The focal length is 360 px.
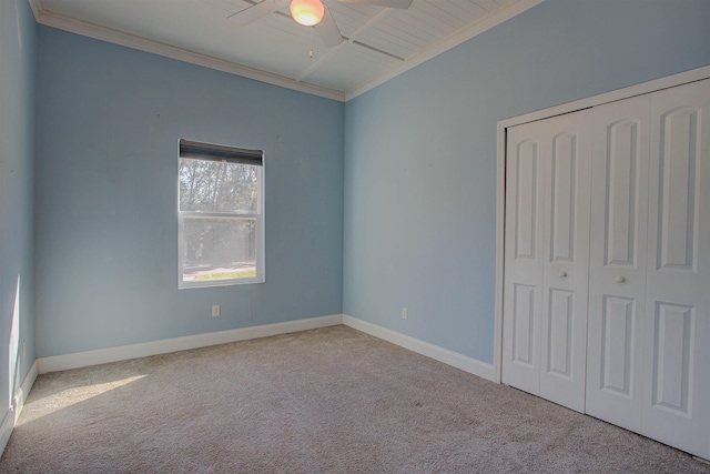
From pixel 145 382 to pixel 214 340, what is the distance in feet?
3.26

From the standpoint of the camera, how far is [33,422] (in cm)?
232

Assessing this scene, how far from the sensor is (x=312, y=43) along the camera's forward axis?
3.50 m

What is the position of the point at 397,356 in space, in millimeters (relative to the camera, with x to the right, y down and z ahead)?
(427, 1199, 3605)

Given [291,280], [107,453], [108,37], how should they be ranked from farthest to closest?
[291,280]
[108,37]
[107,453]

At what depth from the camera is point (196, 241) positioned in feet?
12.6

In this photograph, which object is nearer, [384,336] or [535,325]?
[535,325]

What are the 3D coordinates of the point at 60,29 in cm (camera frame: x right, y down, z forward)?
(-255, -180, 312)

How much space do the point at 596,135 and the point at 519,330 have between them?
1.51 m

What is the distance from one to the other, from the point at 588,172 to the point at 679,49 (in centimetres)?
79

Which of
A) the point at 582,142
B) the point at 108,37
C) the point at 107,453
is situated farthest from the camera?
the point at 108,37

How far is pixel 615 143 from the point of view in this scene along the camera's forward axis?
232 centimetres

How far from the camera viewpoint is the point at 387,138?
412 centimetres

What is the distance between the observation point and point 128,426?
229 centimetres

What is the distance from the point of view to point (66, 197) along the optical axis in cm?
317

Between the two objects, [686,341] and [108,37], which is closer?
[686,341]

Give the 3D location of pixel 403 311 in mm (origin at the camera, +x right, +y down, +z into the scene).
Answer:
(525, 809, 3924)

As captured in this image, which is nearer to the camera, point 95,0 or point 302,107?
point 95,0

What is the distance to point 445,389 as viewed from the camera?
2859 millimetres

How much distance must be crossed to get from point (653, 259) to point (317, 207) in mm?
3414

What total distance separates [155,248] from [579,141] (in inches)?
149

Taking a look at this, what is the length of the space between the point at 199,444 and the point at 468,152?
2.97 meters

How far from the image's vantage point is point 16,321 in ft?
8.04
